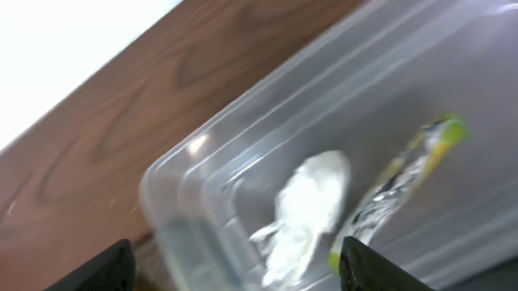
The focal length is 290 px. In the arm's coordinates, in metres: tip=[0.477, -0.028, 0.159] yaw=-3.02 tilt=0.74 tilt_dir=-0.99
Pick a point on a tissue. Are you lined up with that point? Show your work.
Tissue: pixel (306, 217)
Where the gripper would land, going straight down: (297, 241)
Error right in the picture ≈ 0.007 m
Error up in the picture ≈ 0.017 m
Picture right, in the arm's axes = (cos(yaw), sin(yaw)) = (cos(-3.02), sin(-3.02)) = (-0.993, -0.121)
Picture up, in the arm's axes = (-sin(yaw), cos(yaw)) = (0.121, -0.993)
Move = error right × picture right + error up × picture up = 0.007 × (-0.993, -0.121) + 0.017 × (0.121, -0.993) = (-0.005, -0.018) m
New position = tip + move = (0.477, -0.028) + (-0.005, -0.018) = (0.472, -0.046) m
Distance to move = √((-0.005)² + (-0.018)²) = 0.019 m
Lined up (within 0.02 m)? 0.019 < 0.02, so yes
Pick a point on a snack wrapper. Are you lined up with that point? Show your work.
Snack wrapper: pixel (412, 169)
Where the gripper would land, going straight down: (297, 241)
Error right in the picture ≈ 0.080 m
Error up in the picture ≈ 0.050 m
Picture right, in the arm's axes = (cos(yaw), sin(yaw)) = (cos(-3.02), sin(-3.02)) = (-0.993, -0.121)
Picture up, in the arm's axes = (-sin(yaw), cos(yaw)) = (0.121, -0.993)
Move = error right × picture right + error up × picture up = 0.080 × (-0.993, -0.121) + 0.050 × (0.121, -0.993) = (-0.073, -0.059) m
New position = tip + move = (0.477, -0.028) + (-0.073, -0.059) = (0.404, -0.087) m
Distance to move = √((-0.073)² + (-0.059)²) = 0.094 m
Lined up (within 0.02 m)? 0.094 ≥ 0.02, so no
